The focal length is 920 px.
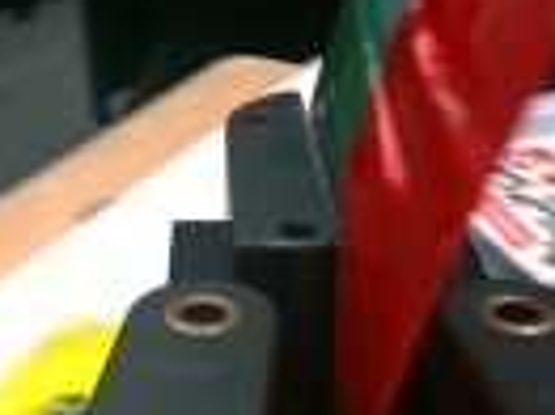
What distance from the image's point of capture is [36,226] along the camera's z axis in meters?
0.557

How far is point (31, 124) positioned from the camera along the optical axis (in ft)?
6.899

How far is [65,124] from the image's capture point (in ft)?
6.874

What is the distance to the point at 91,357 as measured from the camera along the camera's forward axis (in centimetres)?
40.5

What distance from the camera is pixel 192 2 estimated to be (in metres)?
1.431

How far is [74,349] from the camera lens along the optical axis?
0.411 metres

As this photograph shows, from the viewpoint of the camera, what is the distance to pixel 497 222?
0.470 metres

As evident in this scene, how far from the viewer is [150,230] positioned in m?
0.523
